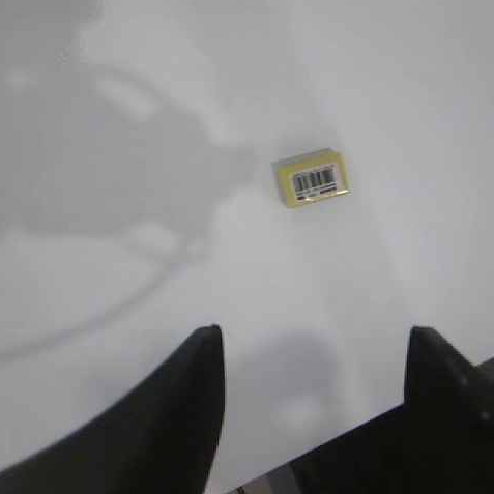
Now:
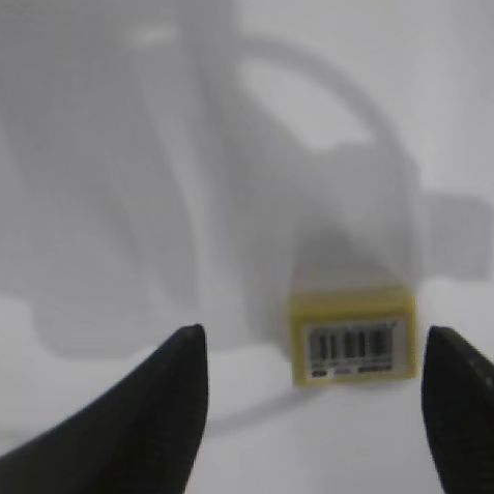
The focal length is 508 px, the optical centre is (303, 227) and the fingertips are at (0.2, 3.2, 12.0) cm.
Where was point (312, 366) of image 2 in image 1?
[296, 194]
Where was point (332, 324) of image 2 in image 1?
[303, 171]
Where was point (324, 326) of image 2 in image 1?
[299, 172]
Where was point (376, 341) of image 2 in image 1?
[325, 176]
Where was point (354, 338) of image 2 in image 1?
[315, 176]
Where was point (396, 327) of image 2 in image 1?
[334, 167]
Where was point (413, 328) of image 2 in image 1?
[342, 166]
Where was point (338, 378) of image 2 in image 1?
[311, 199]
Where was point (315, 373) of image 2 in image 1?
[299, 198]
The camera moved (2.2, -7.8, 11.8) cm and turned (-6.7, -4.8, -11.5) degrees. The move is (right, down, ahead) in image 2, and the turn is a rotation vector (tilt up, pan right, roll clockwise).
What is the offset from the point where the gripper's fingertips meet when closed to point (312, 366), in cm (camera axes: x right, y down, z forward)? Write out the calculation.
In image 1: (296, 194)
Lens distortion: small
Without the rotation = (296, 194) rotated by (6.7, 4.8, 11.5) degrees = (351, 137)
Parallax in y = 137 − 366 = -229 px
Pixels from centre = 137 − 227 = -90 px
Depth = (focal length × move down − pixels from centre × move ahead) / parallax = (508 × (-7.8) − (-90) × 11.8) / (-229) = (-3962.4 − (-1062)) / (-229) = -2900.4 / (-229) = 12.7 cm
Right of the camera = (x − centre x) × depth / focal length = (312 − 303) × 12.7 / 508 = 0.2 cm
Down from the camera = (y − centre y) × depth / focal length = (366 − 227) × 12.7 / 508 = 3.5 cm
Offset = (right, down, depth) − fingertips = (0.2, 3.5, 12.7) − (0.2, 3.2, 12.0) = (0.0, 0.3, 0.7) cm
Between the fingers? maybe
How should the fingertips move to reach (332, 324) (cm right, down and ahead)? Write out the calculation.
In image 1: (303, 171)
Lens distortion: small
Without the rotation = (303, 171) rotated by (6.7, 4.8, 11.5) degrees = (363, 115)
Parallax in y = 115 − 324 = -209 px
Pixels from centre = 115 − 227 = -112 px
Depth = (focal length × move down − pixels from centre × move ahead) / parallax = (508 × (-7.8) − (-112) × 11.8) / (-209) = (-3962.4 − (-1321.6)) / (-209) = -2640.8 / (-209) = 12.6 cm
Right of the camera = (x − centre x) × depth / focal length = (332 − 303) × 12.6 / 508 = 0.7 cm
Down from the camera = (y − centre y) × depth / focal length = (324 − 227) × 12.6 / 508 = 2.4 cm
Offset = (right, down, depth) − fingertips = (0.7, 2.4, 12.6) − (0.2, 3.2, 12.0) = (0.5, -0.8, 0.6) cm
Between the fingers? maybe
